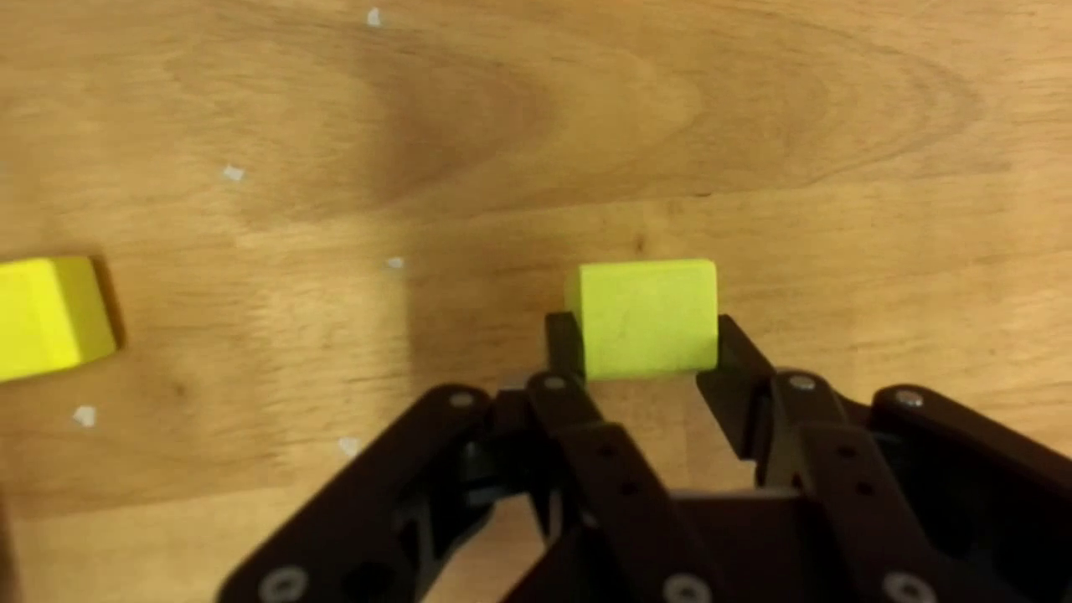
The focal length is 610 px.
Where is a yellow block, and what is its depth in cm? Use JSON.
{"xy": [57, 336], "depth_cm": 15.2}
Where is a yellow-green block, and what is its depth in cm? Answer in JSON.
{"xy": [641, 304], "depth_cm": 15.3}
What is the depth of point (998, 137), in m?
0.205
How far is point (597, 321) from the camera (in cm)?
15.1
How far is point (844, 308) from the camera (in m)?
0.204
